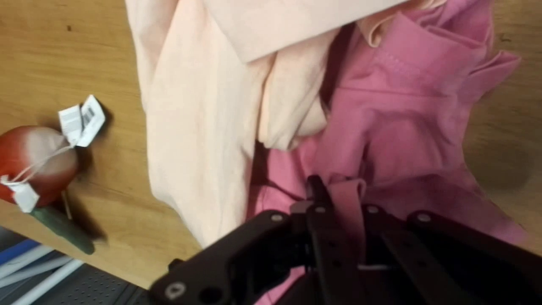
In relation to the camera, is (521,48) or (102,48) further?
(102,48)

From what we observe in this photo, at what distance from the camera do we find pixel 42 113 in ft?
1.095

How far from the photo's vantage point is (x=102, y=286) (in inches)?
39.13

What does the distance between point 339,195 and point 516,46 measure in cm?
11.9

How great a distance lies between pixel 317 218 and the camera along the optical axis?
119 mm

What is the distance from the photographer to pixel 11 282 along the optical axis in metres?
0.966

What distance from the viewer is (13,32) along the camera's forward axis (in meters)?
0.298

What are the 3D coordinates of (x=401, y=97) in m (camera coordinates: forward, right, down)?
(0.154, 0.064, -0.028)

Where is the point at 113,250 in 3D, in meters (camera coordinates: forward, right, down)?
(0.398, -0.204, 0.123)

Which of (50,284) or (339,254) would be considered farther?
(50,284)

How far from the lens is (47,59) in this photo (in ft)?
0.970

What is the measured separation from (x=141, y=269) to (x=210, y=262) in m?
0.349

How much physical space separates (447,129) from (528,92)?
5.0cm

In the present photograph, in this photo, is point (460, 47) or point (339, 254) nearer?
point (339, 254)

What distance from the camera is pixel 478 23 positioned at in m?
0.147

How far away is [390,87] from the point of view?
0.503ft

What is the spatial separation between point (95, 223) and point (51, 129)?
136mm
